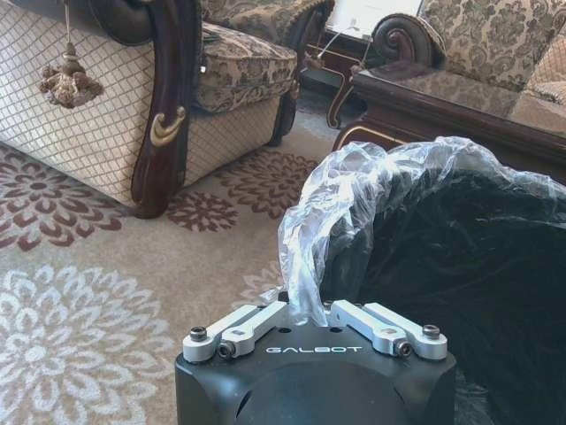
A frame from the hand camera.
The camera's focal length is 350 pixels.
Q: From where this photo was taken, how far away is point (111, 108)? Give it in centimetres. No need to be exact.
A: 81 centimetres
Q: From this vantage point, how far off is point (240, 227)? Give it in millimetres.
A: 1041 millimetres
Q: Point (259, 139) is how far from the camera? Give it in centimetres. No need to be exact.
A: 143 centimetres
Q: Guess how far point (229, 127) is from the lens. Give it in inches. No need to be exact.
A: 46 inches
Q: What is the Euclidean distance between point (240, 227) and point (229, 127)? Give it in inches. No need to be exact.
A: 14 inches
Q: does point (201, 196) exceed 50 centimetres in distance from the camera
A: Yes
